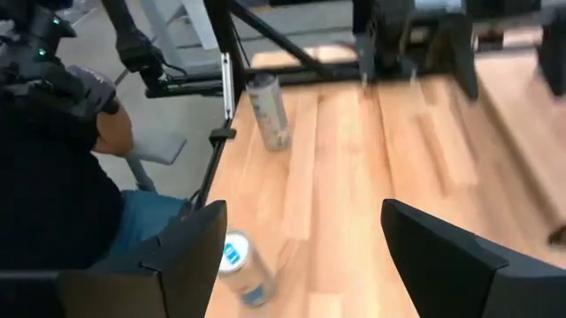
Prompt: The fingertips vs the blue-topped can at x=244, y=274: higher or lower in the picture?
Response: higher

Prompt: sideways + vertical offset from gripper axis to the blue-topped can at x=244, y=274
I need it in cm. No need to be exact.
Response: left by 5 centimeters and down by 17 centimeters

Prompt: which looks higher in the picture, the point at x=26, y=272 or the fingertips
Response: the fingertips

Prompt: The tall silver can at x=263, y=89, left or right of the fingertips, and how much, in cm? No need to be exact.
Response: left by 4 centimeters

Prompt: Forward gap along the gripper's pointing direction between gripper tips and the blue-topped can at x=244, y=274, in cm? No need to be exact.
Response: about 16 centimeters

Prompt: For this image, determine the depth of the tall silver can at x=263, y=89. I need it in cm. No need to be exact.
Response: about 48 centimeters

